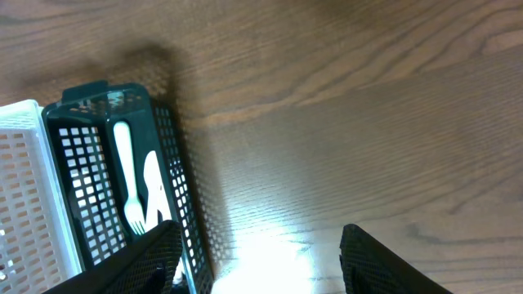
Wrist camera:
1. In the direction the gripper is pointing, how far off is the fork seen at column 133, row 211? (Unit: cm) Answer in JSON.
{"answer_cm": 21.6}
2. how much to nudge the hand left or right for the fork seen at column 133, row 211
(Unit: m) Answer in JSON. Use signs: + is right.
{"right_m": -0.172}
